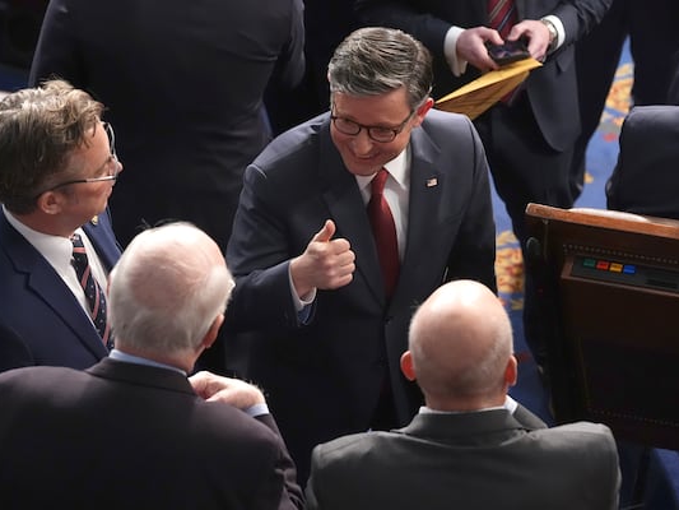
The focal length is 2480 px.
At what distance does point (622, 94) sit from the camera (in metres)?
11.6

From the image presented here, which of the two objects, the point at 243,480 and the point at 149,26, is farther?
the point at 149,26

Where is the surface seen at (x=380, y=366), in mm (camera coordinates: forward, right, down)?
(5894, 97, 265)

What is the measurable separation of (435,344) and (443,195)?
165 cm

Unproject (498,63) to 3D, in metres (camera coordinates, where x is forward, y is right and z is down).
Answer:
(7.15, 0.46, -0.55)

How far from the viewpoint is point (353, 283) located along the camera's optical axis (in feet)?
18.7

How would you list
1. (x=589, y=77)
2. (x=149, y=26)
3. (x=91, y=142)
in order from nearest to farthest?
(x=91, y=142) < (x=149, y=26) < (x=589, y=77)

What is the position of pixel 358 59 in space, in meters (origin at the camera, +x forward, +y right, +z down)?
(5.35, 0.04, -0.42)

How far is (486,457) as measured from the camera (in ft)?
13.6

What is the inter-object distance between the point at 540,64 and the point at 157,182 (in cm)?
112

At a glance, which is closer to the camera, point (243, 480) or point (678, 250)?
point (243, 480)

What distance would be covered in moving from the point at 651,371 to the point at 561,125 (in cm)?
188

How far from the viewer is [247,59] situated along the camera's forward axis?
259 inches

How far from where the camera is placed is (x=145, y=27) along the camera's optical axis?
20.8ft

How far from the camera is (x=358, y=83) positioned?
5.36 meters

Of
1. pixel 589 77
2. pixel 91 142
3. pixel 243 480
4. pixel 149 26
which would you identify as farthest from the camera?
pixel 589 77

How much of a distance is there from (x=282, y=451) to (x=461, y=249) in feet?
5.69

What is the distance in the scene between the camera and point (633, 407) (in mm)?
6378

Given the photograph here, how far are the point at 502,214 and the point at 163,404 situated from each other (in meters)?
5.88

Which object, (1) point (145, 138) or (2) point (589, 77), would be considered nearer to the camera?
(1) point (145, 138)

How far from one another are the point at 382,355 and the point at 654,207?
0.79 meters

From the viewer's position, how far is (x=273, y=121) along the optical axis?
9.27 m

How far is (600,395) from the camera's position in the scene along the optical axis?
643 centimetres
